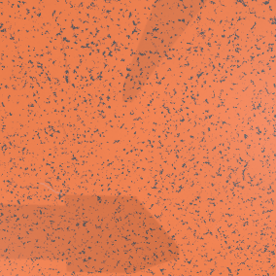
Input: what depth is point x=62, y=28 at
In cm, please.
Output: 17 cm.
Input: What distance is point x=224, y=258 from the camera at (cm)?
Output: 20 cm.
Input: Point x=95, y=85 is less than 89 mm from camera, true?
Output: Nope.
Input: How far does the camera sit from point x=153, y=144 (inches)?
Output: 7 in.
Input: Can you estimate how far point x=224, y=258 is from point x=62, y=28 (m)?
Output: 0.13 m.
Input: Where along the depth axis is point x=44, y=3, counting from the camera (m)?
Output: 0.17 m.
